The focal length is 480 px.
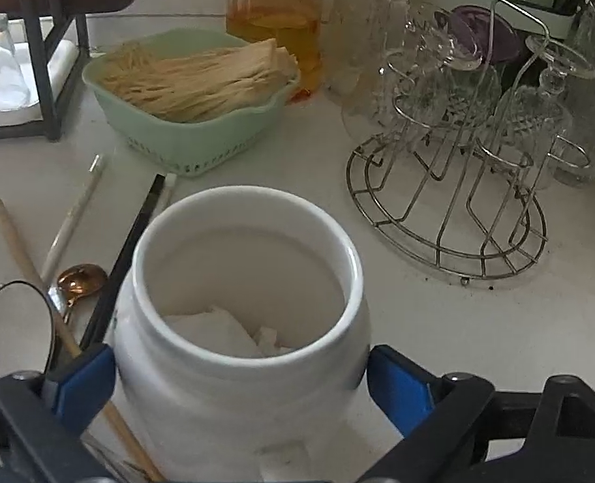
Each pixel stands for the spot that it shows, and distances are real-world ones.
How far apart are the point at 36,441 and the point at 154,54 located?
36.6cm

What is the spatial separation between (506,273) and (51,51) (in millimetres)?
386

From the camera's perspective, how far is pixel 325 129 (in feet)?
1.356

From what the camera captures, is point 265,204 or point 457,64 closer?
point 265,204

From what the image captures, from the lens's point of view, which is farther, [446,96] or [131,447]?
[446,96]

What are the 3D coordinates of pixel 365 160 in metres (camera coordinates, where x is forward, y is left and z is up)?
(0.386, -0.056, 0.065)

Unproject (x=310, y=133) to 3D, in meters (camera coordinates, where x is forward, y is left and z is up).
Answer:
(0.404, -0.012, 0.092)

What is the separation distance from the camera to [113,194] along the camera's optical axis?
0.323 metres

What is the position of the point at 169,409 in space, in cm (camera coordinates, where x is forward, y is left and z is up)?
(11.7, 3.2, -4.4)

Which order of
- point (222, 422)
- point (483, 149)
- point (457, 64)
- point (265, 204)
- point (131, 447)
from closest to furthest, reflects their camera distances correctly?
point (222, 422), point (265, 204), point (131, 447), point (457, 64), point (483, 149)

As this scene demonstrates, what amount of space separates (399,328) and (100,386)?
0.200 metres

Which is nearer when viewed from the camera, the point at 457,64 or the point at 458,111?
the point at 457,64

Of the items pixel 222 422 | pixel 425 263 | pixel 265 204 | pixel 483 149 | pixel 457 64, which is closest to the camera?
pixel 222 422

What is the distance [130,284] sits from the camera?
12.4 cm

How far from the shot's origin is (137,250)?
123 mm

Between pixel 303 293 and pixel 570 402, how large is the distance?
9.6cm

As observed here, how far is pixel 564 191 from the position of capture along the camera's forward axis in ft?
1.333

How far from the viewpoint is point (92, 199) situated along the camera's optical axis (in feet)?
1.037

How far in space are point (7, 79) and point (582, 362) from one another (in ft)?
1.686

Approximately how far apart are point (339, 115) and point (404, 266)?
179mm

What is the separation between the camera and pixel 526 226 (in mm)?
352

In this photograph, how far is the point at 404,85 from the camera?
315 millimetres

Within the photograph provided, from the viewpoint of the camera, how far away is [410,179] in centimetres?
37.6
